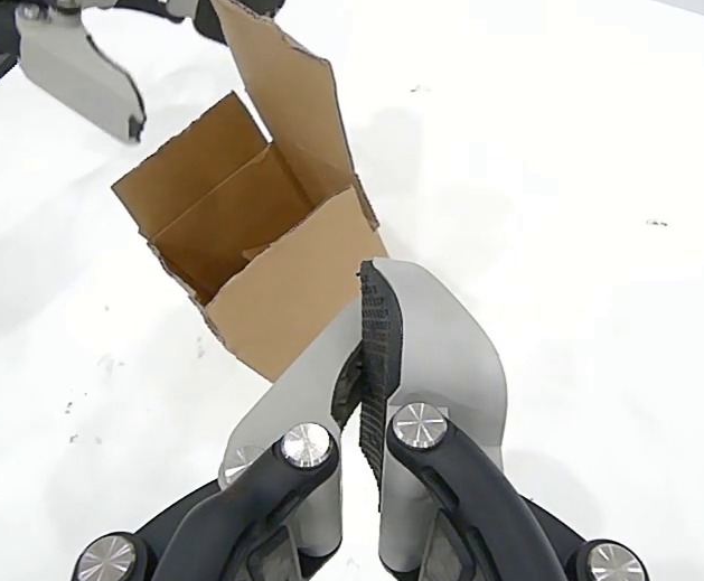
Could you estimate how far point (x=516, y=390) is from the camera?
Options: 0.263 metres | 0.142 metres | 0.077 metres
0.263 metres
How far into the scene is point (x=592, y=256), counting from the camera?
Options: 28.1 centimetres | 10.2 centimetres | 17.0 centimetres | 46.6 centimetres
28.1 centimetres
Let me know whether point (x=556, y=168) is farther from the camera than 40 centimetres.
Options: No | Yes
No
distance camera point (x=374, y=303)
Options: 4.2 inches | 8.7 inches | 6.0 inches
4.2 inches
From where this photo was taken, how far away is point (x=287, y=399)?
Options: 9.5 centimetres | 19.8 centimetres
9.5 centimetres
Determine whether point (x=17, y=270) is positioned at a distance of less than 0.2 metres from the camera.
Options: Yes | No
No
